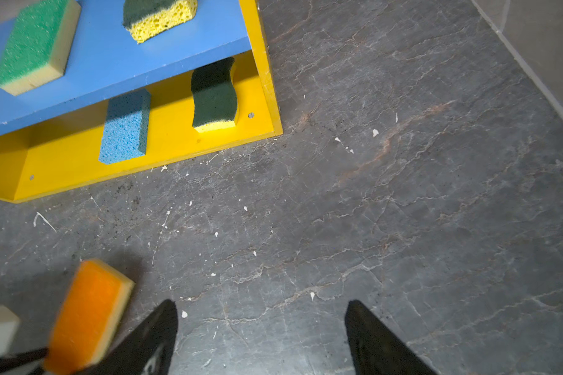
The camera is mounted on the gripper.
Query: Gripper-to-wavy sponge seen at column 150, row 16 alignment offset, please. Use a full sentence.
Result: To face the wavy sponge seen at column 150, row 16 head-on, the hand should translate 100 mm left and 133 mm up.
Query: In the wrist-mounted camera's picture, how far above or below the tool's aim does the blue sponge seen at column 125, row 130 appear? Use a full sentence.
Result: Looking through the wrist camera, the vertical separation between the gripper's forward line and the blue sponge seen at column 125, row 130 is 11 mm up.
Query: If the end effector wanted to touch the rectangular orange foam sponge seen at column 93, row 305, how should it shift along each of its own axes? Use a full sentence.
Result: The fingertips will meet the rectangular orange foam sponge seen at column 93, row 305 after a gripper-frame move of 190 mm left, 134 mm down and 100 mm forward.
